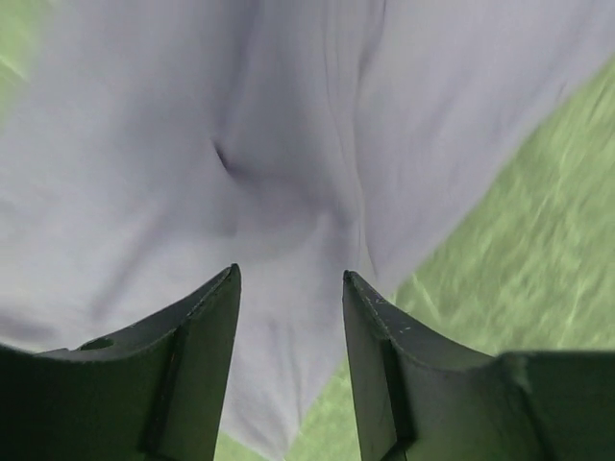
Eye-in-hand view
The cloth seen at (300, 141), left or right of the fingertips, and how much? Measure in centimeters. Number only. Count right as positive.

+0.2

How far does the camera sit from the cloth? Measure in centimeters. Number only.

18.6

